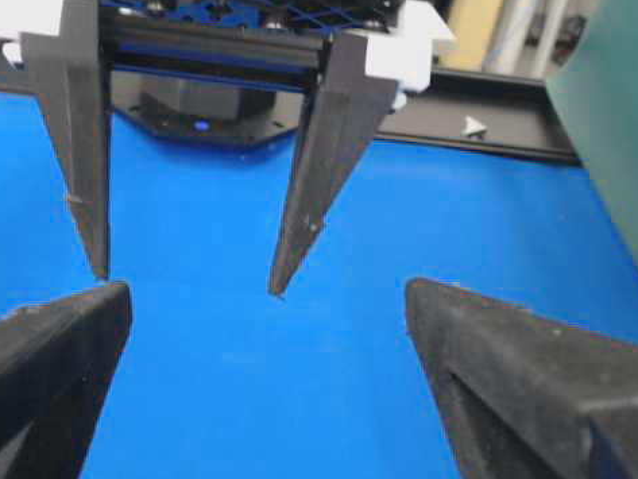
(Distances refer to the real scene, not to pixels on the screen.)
The estimated distance from pixel x=180, y=227 to pixel x=564, y=23 is 272.8 cm.
The z-distance from the camera to pixel x=607, y=344 is 10.9 cm.
Between pixel x=564, y=23 and pixel x=180, y=227, the nearer to the camera turns out to be pixel x=180, y=227.
Looking through the camera, pixel x=583, y=460 is about 8.8 cm away.
